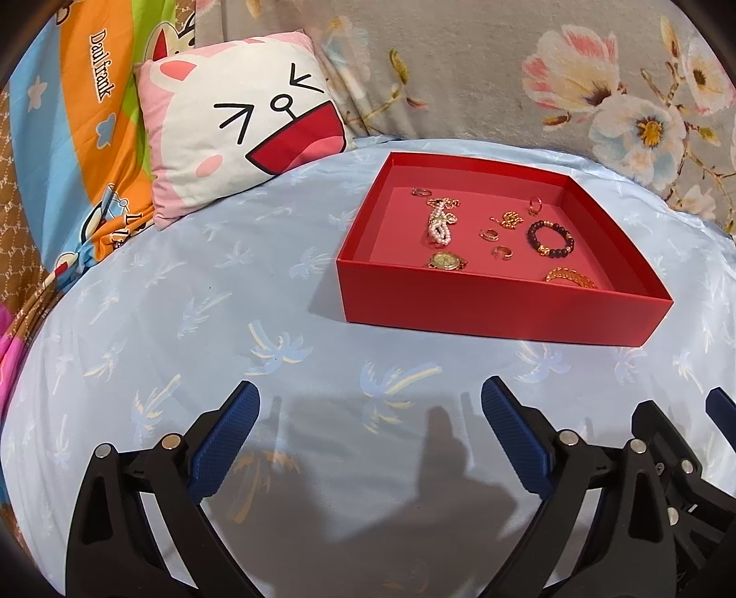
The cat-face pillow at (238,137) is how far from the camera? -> Roughly 0.33 m
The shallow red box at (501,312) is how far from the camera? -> Roughly 0.15 m
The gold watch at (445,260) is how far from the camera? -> Roughly 0.21 m
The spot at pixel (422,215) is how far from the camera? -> Roughly 0.29 m
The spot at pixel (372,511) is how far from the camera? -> Roughly 0.10 m
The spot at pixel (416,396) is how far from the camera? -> Roughly 0.14 m
